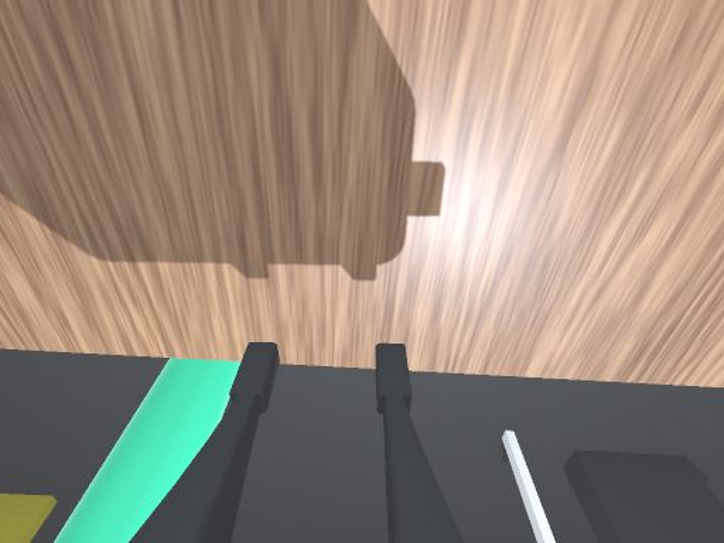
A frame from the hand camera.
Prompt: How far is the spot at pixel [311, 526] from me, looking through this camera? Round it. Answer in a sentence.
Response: From the viewpoint of this photo, the spot at pixel [311, 526] is 2.1 m away.

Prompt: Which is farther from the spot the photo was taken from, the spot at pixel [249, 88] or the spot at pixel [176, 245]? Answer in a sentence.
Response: From the camera's viewpoint, the farther of the spot at pixel [249, 88] and the spot at pixel [176, 245] is the spot at pixel [176, 245].

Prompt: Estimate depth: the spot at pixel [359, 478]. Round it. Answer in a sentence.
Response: The distance from the camera to the spot at pixel [359, 478] is 1.8 m.

